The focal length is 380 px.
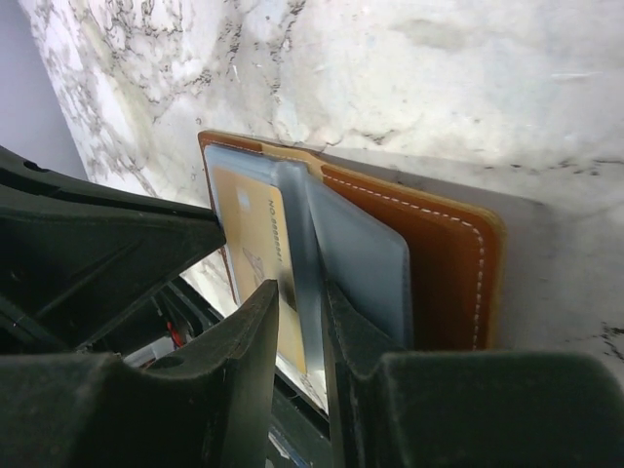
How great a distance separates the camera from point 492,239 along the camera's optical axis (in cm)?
8.3

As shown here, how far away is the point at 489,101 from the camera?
7.9 centimetres

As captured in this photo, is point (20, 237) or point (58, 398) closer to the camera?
point (58, 398)

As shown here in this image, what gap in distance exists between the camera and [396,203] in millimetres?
101

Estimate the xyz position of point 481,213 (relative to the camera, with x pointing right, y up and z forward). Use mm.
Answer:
(37, 5, 86)

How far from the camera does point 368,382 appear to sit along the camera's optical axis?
4.0 cm

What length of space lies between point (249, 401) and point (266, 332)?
0.029m

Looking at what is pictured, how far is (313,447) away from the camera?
0.824ft

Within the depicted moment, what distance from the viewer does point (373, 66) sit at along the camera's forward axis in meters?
0.099

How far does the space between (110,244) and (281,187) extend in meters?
0.081

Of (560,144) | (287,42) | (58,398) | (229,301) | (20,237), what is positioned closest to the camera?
(58,398)

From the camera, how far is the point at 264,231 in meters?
0.147

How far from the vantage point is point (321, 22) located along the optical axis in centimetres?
10.7

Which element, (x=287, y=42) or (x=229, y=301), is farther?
(x=229, y=301)

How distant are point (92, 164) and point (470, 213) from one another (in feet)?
1.712

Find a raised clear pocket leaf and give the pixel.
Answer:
(297, 224)

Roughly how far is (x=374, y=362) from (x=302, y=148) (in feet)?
0.280

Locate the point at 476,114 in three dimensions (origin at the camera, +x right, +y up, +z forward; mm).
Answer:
(35, 26, 83)
